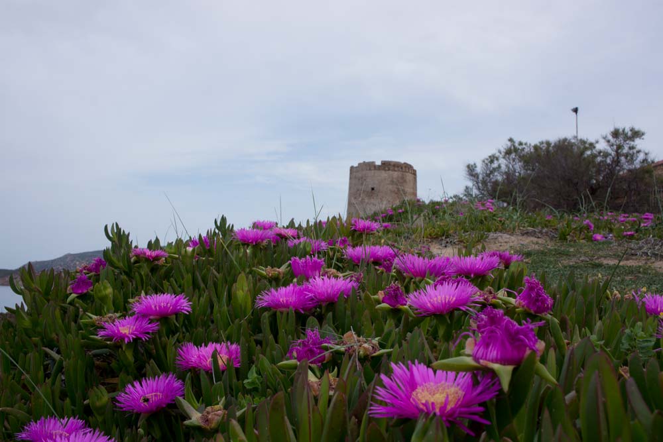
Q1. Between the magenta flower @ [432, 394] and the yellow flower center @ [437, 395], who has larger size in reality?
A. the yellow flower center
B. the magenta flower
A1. B. the magenta flower

